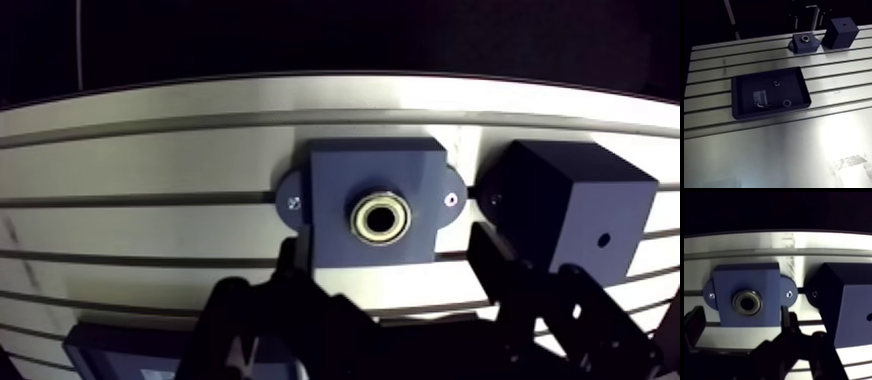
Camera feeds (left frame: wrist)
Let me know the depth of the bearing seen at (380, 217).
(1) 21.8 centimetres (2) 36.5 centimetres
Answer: (1)
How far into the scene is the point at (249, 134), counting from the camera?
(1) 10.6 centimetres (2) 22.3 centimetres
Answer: (2)
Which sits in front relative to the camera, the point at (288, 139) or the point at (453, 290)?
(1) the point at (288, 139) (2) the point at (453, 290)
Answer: (1)
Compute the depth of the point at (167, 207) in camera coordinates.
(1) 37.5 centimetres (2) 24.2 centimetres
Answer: (2)
